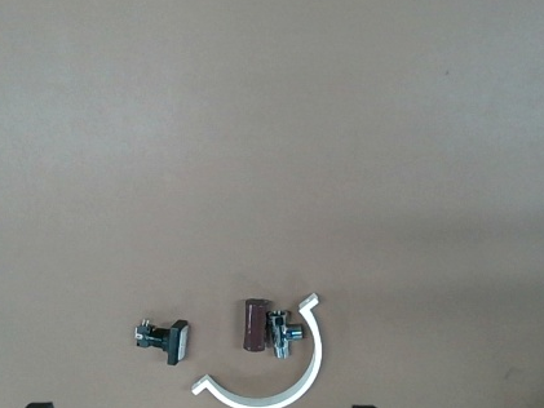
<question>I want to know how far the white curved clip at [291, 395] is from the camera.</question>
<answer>0.621 meters.</answer>
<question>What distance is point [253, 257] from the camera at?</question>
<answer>Maybe 0.624 meters.</answer>
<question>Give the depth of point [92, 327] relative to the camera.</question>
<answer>Somewhere near 0.625 meters.</answer>
